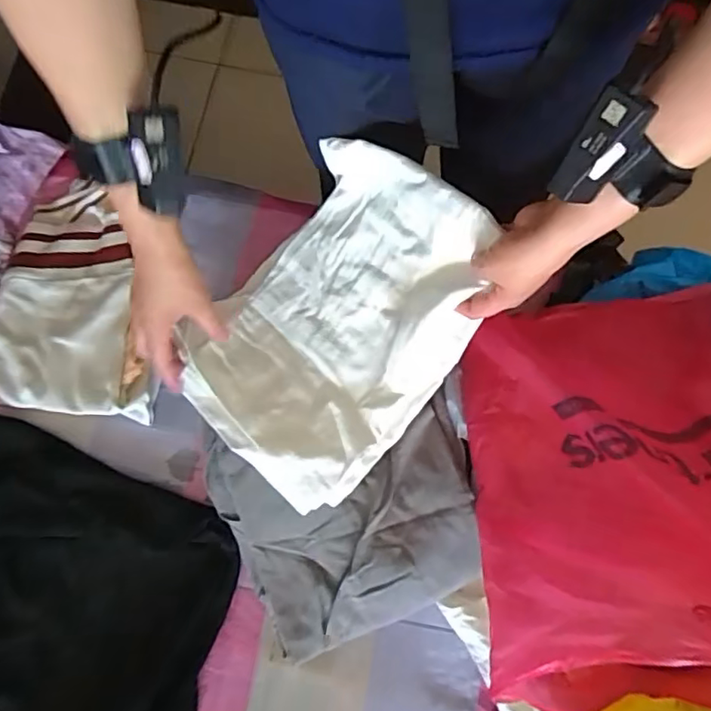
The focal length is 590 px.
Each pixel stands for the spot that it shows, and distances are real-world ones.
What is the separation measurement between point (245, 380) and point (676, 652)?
0.447 meters

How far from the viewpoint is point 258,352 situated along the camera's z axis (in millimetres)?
657

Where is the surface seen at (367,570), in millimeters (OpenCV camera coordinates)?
(15, 221, 608)

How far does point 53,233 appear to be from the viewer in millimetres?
786

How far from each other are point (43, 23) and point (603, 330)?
0.561 meters

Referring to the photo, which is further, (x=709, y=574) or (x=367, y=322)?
(x=367, y=322)

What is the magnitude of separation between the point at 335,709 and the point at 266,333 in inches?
16.27

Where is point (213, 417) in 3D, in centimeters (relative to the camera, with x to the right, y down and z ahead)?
(-14.7, 6.5, 63.1)

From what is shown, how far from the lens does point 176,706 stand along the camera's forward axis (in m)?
0.629

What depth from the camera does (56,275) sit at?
0.785 metres

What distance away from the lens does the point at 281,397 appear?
0.626 metres

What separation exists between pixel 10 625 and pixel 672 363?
0.752 meters

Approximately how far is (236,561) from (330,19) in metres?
0.548

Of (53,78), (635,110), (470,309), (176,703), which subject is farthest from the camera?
(176,703)

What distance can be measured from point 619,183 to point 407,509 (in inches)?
15.41

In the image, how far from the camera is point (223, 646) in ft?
2.149

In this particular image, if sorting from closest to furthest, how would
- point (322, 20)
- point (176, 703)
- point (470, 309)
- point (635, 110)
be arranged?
point (635, 110) < point (322, 20) < point (470, 309) < point (176, 703)

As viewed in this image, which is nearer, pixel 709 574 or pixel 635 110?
pixel 635 110

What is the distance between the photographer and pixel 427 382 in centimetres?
59.1

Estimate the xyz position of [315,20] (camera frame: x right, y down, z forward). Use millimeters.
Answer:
(-29, -251, 446)

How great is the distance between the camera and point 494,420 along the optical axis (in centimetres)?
60.8

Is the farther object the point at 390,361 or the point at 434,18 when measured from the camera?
the point at 390,361

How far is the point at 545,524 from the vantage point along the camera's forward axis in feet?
1.771
